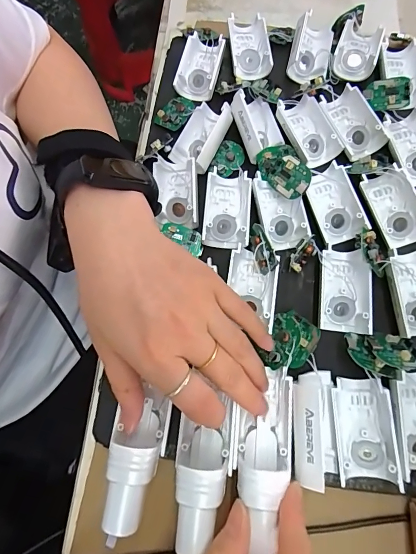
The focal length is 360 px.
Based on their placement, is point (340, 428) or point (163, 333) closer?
point (163, 333)

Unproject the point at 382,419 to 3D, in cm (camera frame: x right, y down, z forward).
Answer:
(10.8, 8.3, 24.3)

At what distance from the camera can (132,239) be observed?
0.706ft

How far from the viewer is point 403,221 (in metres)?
0.262

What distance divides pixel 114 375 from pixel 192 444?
0.226ft

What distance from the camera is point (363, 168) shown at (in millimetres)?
264

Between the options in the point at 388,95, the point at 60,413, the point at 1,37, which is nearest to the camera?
the point at 1,37

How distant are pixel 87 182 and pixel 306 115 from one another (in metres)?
0.186

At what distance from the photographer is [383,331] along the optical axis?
0.853ft

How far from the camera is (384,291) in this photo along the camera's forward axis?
0.848 ft

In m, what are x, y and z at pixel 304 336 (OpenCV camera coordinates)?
(0.066, 0.036, 0.259)

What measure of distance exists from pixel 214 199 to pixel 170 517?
0.216 meters

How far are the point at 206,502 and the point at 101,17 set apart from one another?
109.2 centimetres

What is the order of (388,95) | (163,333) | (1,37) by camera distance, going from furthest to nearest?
(388,95) → (1,37) → (163,333)

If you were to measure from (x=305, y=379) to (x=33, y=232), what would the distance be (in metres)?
0.206

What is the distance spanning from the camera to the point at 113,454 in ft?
0.780

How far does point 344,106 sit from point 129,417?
276 millimetres

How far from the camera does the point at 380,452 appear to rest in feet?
0.816

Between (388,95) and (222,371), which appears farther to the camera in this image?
(388,95)

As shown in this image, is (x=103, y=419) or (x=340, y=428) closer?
(x=340, y=428)

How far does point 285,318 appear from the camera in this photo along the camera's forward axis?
10.30 inches

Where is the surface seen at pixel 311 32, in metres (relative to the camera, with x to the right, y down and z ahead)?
(0.095, -0.224, 0.289)

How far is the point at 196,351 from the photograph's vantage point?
8.43 inches
